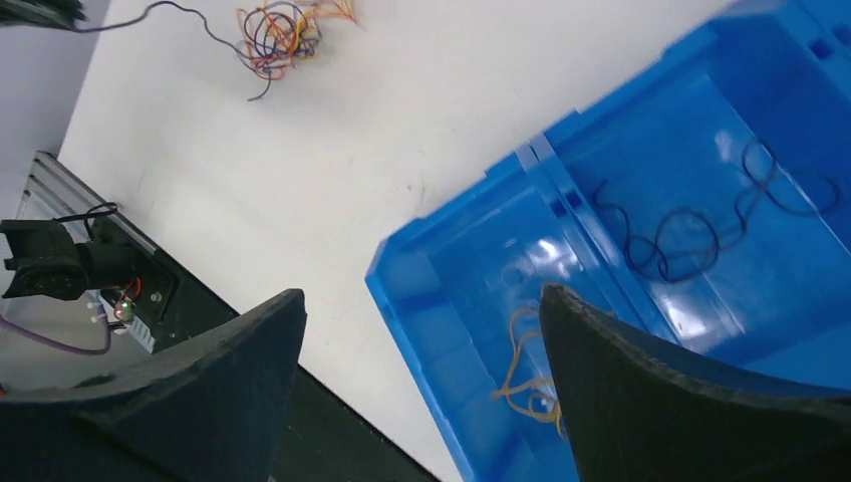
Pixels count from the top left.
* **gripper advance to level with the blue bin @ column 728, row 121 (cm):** 20
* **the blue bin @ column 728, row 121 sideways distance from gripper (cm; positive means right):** 23
